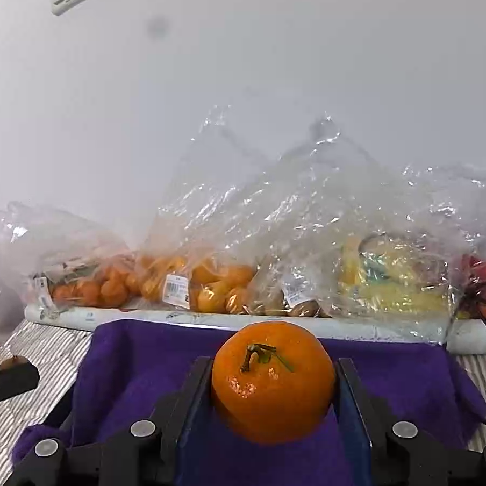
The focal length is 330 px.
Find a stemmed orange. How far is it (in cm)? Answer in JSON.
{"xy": [273, 381], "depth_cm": 9.5}
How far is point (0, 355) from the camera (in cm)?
37.5
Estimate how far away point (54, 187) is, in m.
0.469
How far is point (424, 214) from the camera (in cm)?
30.7
